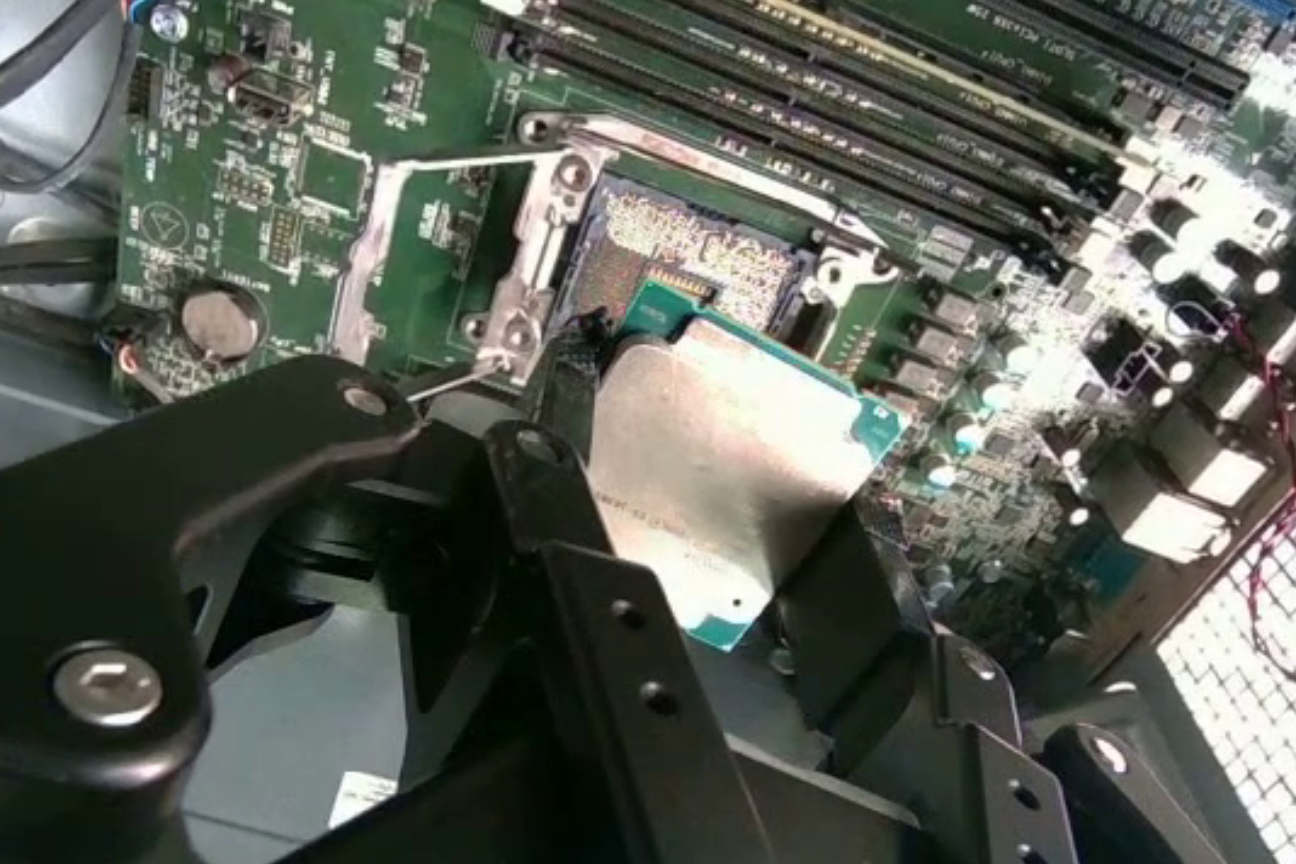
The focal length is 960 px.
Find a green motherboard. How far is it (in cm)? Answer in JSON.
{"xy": [940, 124], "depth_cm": 22.6}
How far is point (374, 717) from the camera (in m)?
0.232
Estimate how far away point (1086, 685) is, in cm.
29.4
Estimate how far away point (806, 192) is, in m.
0.238
